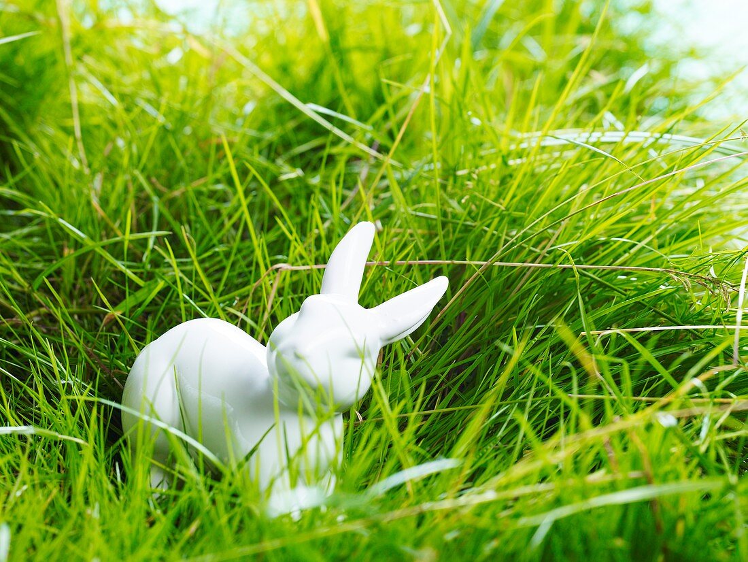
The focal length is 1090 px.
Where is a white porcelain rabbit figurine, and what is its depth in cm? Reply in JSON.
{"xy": [275, 382], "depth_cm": 33.3}
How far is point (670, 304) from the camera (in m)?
0.408
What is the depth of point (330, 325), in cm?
33.1
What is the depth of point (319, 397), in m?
0.328
